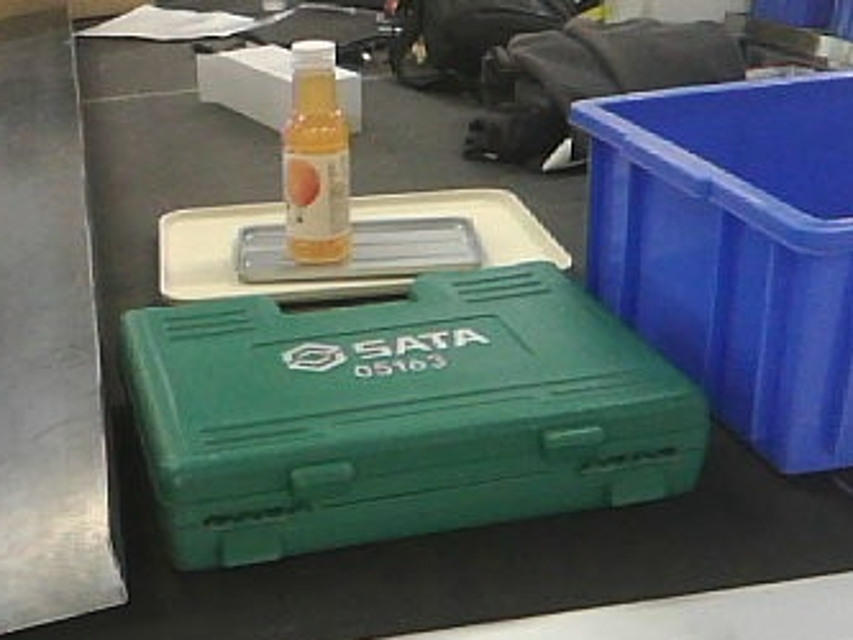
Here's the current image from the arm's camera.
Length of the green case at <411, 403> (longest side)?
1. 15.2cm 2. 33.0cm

2

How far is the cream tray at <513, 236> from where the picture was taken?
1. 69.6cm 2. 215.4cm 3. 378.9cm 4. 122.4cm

4

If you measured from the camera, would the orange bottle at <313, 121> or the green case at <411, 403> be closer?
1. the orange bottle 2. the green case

2

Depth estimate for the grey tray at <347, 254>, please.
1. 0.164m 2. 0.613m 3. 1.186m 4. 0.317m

3

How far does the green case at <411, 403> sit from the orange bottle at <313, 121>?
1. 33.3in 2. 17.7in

2

